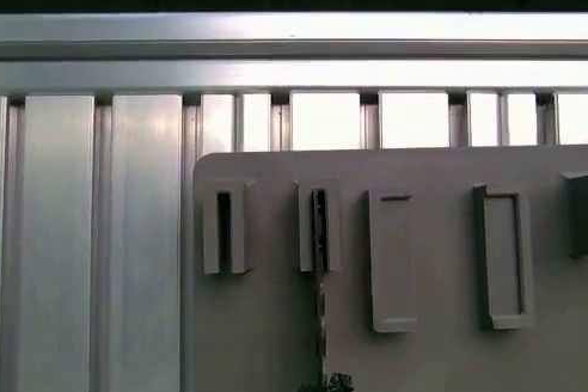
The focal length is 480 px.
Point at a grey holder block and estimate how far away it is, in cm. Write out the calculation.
Position in the image: (502, 208)
Endpoints: (501, 188), (508, 329)
Apparent size = √((508 - 501)² + (329 - 188)²) = 141 px
Physical size ≈ 5.6 cm
Depth = focal length · physical size / apparent size = 480 · 5.6 / 141 = 19.1 cm
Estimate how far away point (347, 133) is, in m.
0.208
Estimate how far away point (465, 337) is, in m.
0.199
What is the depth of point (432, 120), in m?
0.209
